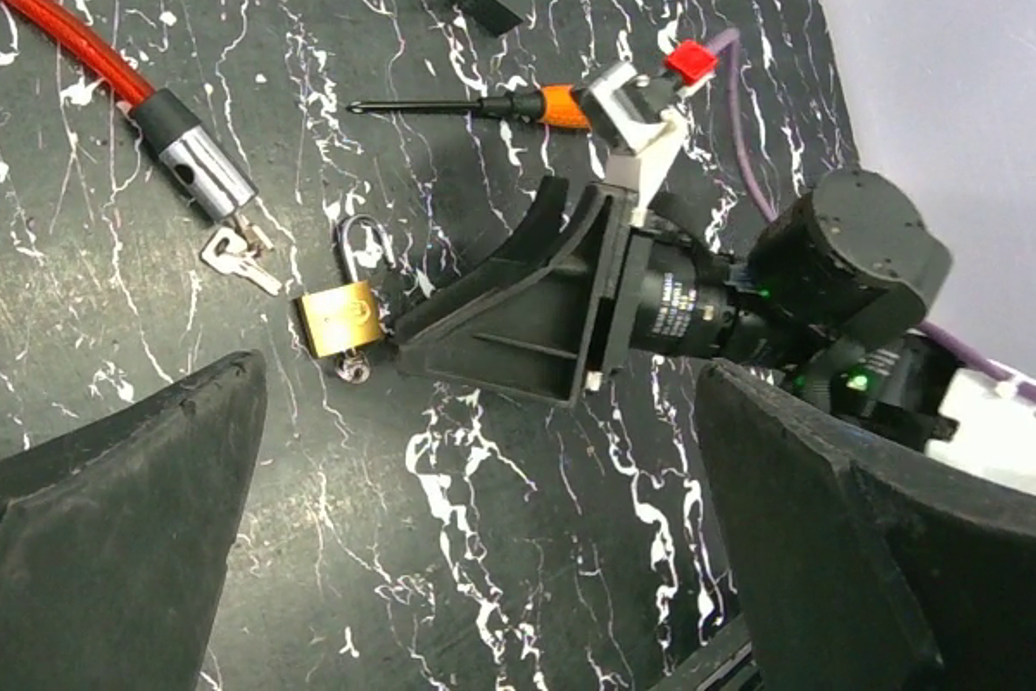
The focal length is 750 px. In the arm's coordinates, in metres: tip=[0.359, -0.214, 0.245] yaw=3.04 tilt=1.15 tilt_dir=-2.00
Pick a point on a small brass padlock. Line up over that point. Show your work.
Small brass padlock: at (342, 310)
Spot straight below the gripper: (180, 390)
Error right in the image ≈ 0.071 m
Error up in the image ≈ 0.040 m
Image right, in the arm's axes = (cos(yaw), sin(yaw)) = (cos(3.04), sin(3.04)) = (-0.995, 0.101)
Image up, in the arm's axes = (-sin(yaw), cos(yaw)) = (-0.101, -0.995)
Move = error right * image right + error up * image up = 0.071 * (-0.995, 0.101) + 0.040 * (-0.101, -0.995) = (-0.075, -0.033) m
New position = tip + move = (0.359, -0.214) + (-0.075, -0.033) = (0.284, -0.247) m
Distance to move = sqrt((-0.075)^2 + (-0.033)^2) = 0.082 m
Lined up before the move (within 0.02 m)? 0.082 >= 0.02, so no
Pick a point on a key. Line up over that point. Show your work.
Key: at (225, 251)
Spot straight below the gripper: (180, 390)
Error right in the image ≈ 0.015 m
Error up in the image ≈ 0.065 m
Image right, in the arm's axes = (cos(yaw), sin(yaw)) = (cos(3.04), sin(3.04)) = (-0.995, 0.101)
Image up, in the arm's axes = (-sin(yaw), cos(yaw)) = (-0.101, -0.995)
Move = error right * image right + error up * image up = 0.015 * (-0.995, 0.101) + 0.065 * (-0.101, -0.995) = (-0.021, -0.063) m
New position = tip + move = (0.359, -0.214) + (-0.021, -0.063) = (0.338, -0.277) m
Distance to move = sqrt((-0.021)^2 + (-0.063)^2) = 0.066 m
Lined up before the move (within 0.02 m)? 0.066 >= 0.02, so no
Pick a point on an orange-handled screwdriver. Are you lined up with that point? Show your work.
Orange-handled screwdriver: at (546, 104)
Spot straight below the gripper: (180, 390)
Error right in the image ≈ 0.194 m
Error up in the image ≈ 0.175 m
Image right, in the arm's axes = (cos(yaw), sin(yaw)) = (cos(3.04), sin(3.04)) = (-0.995, 0.101)
Image up, in the arm's axes = (-sin(yaw), cos(yaw)) = (-0.101, -0.995)
Move = error right * image right + error up * image up = 0.194 * (-0.995, 0.101) + 0.175 * (-0.101, -0.995) = (-0.211, -0.155) m
New position = tip + move = (0.359, -0.214) + (-0.211, -0.155) = (0.148, -0.369) m
Distance to move = sqrt((-0.211)^2 + (-0.155)^2) = 0.262 m
Lined up (within 0.02 m)? 0.262 >= 0.02, so no
